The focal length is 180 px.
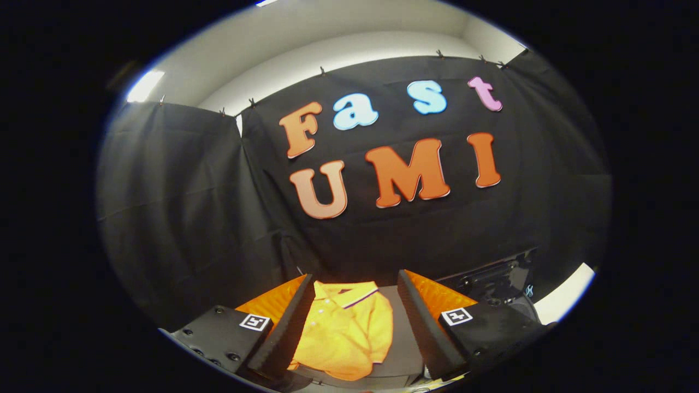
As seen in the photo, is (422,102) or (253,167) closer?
(422,102)

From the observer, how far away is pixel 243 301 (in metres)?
0.63

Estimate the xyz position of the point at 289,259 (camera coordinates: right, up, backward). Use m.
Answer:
(-0.420, -0.451, -1.022)

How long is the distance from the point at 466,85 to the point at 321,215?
1.27m

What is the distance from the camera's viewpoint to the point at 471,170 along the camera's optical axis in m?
0.75

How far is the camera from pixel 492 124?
66.2cm

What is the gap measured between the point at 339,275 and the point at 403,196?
2.294 ft

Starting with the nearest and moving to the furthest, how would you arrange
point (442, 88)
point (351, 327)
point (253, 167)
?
point (351, 327) < point (442, 88) < point (253, 167)

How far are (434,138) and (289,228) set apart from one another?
1.02 meters

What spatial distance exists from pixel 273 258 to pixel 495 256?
136.1 cm

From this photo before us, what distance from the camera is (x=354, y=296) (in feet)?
1.36

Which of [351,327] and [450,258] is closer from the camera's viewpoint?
[351,327]

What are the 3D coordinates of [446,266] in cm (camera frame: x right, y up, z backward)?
(53.4, -44.6, -84.4)

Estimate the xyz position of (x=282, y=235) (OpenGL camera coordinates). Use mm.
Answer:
(-456, -266, -1029)

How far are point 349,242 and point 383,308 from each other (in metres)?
0.64

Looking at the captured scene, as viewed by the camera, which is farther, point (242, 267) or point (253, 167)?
point (253, 167)

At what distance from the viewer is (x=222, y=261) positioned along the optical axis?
2.019ft

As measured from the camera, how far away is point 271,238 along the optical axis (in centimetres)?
94.9

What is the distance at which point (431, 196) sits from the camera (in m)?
0.82

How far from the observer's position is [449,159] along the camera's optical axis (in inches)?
30.33

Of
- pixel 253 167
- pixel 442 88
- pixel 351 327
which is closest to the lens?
pixel 351 327

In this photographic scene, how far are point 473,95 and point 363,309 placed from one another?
1245 mm

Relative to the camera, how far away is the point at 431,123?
0.76 m
